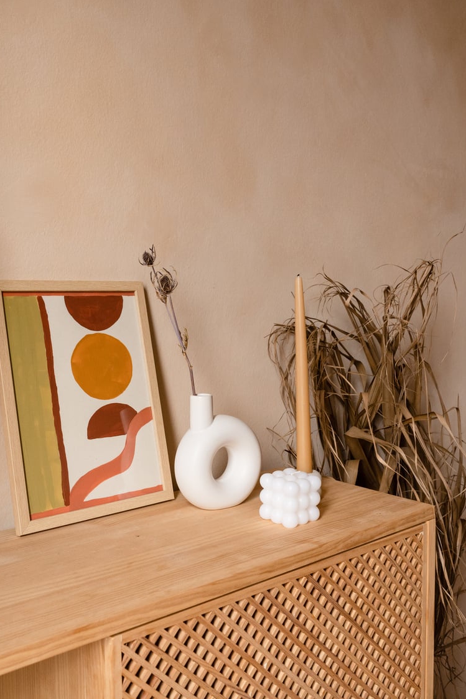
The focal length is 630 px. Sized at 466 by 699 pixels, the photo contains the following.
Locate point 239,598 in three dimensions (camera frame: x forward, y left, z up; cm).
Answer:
(93, -1, -37)

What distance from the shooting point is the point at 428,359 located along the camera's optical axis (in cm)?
200

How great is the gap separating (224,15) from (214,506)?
1082 mm

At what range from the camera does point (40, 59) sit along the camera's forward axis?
116cm

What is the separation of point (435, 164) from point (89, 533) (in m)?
1.54

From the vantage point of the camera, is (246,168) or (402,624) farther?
(246,168)

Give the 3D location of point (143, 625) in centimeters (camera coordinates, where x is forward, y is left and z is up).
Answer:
(82, 12, -36)

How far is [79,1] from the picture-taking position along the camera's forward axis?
1208 millimetres

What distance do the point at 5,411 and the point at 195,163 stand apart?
67 centimetres

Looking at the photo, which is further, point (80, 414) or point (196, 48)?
point (196, 48)

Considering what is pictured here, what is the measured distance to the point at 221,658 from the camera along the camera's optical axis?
92cm

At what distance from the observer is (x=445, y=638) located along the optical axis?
1950mm

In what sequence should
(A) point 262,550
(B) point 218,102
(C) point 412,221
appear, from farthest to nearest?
(C) point 412,221
(B) point 218,102
(A) point 262,550

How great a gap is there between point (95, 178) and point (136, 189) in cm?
9

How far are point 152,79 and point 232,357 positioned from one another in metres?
0.62

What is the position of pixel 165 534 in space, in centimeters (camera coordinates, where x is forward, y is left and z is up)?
(108, 12, -32)

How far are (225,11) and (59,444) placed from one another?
103 cm

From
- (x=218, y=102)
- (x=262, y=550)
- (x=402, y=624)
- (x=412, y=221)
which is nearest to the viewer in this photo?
(x=262, y=550)

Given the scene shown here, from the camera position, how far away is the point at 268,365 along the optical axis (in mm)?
1544

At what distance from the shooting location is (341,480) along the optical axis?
1.61 meters

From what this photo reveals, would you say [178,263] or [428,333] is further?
[428,333]

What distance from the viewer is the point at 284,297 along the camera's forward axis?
5.14 feet

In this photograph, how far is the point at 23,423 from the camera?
110cm
